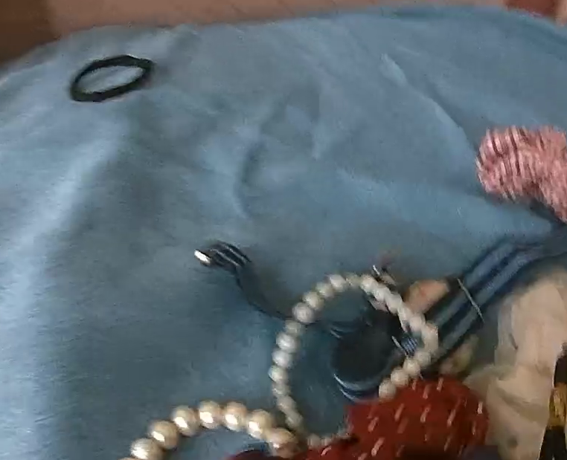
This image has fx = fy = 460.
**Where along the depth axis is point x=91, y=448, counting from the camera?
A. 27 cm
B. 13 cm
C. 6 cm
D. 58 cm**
B. 13 cm

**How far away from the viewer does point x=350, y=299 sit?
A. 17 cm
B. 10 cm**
A. 17 cm

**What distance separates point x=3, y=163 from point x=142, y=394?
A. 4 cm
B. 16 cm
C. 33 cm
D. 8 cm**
B. 16 cm

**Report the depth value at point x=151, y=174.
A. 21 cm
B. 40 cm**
A. 21 cm

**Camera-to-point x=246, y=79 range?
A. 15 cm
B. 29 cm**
B. 29 cm

